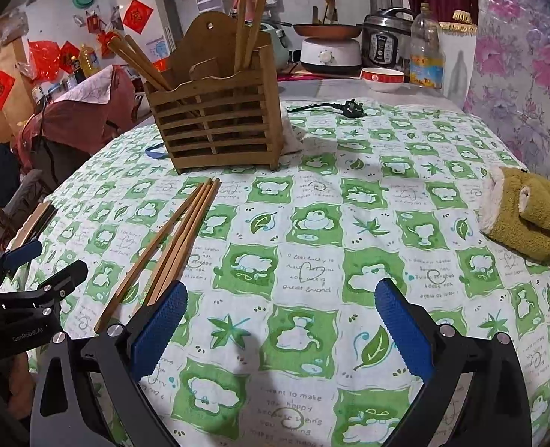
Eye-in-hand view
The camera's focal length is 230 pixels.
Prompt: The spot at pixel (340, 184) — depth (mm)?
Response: 218

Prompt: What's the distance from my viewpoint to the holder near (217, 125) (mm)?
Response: 237

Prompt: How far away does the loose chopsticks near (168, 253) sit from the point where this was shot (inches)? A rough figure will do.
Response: 7

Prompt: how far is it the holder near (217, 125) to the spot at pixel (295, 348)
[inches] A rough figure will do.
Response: 9

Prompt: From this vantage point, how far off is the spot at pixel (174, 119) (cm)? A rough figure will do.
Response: 24

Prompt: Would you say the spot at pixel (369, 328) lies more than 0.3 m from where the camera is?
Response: no

